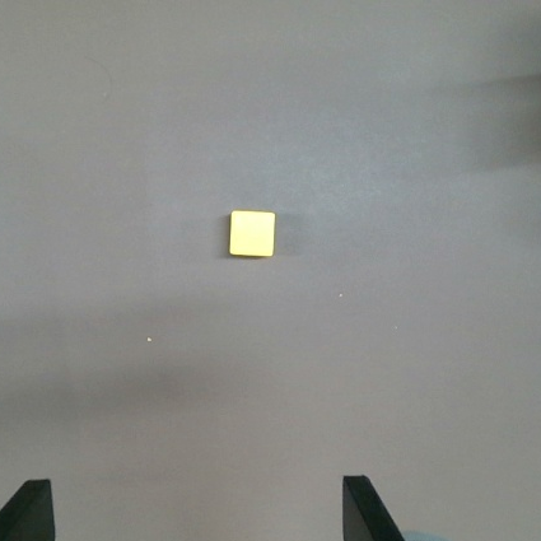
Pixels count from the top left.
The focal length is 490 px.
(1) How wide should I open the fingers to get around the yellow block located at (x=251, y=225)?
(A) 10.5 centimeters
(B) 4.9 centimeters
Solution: (B)
